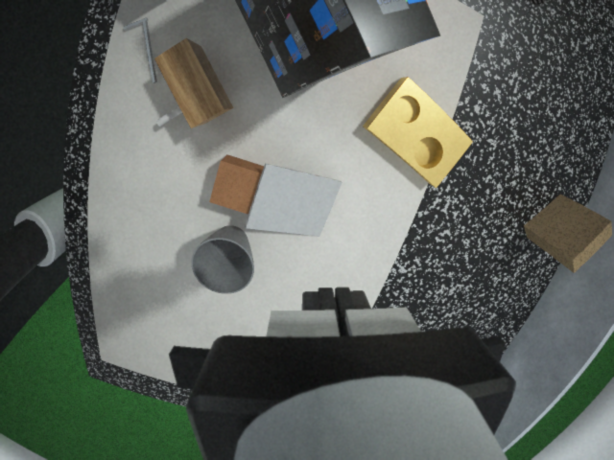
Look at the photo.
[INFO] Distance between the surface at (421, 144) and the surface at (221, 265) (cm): 27 centimeters
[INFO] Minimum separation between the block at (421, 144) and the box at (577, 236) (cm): 17 centimeters
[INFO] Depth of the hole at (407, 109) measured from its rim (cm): 1 centimeter
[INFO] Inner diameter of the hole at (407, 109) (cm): 3 centimeters
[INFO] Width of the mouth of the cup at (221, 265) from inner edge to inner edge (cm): 6 centimeters
